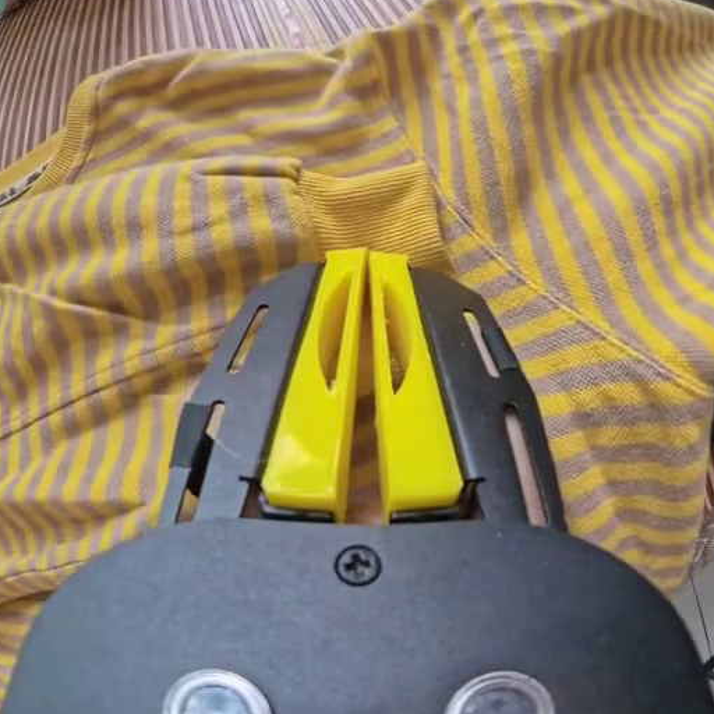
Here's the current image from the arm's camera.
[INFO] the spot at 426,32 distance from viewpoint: 186 millimeters
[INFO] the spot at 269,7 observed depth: 236 millimeters
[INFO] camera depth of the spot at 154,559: 53 millimeters
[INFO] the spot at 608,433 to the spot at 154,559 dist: 155 millimeters
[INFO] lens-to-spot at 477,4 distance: 160 millimeters
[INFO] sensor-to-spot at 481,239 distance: 168 millimeters
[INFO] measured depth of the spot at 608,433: 138 millimeters
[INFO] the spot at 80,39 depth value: 242 millimeters
